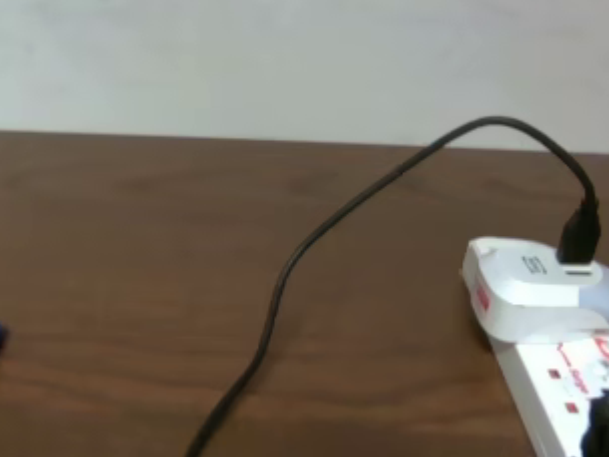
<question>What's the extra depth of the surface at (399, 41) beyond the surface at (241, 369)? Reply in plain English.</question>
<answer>About 23.0 cm.</answer>
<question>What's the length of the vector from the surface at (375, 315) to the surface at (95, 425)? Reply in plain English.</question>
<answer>Roughly 17.9 cm.</answer>
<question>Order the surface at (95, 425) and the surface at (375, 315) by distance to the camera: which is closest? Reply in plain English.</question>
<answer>The surface at (95, 425) is in front.</answer>
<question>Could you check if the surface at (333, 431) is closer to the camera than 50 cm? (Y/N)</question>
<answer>Y</answer>
